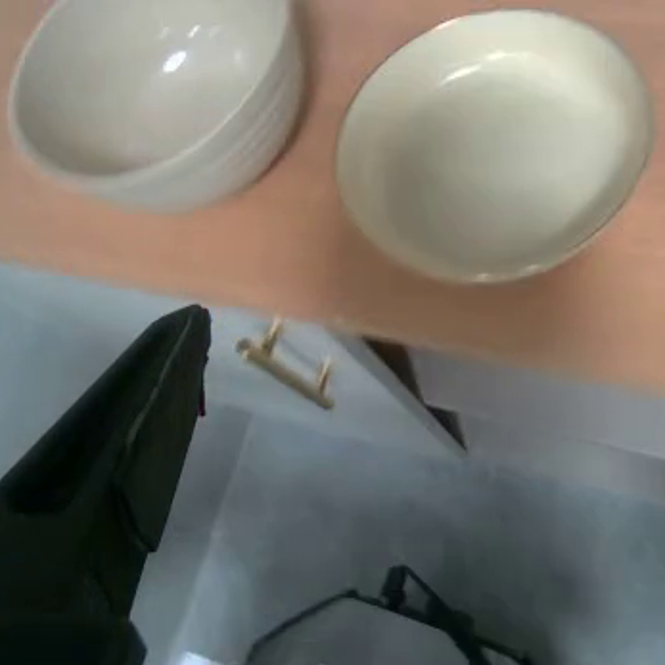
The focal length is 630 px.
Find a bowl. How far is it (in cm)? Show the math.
Pixel: (499, 125)
Edge pixels: (385, 252), (602, 35)
Apparent span = sqrt((602 - 385)^2 + (252 - 35)^2) = 307 px
Real span ≈ 14.4 cm
Depth = focal length * real span / apparent span = 630 * 14.4 / 307 = 29.6 cm
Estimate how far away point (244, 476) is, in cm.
108.3
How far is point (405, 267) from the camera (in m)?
0.299
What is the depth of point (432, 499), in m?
0.974
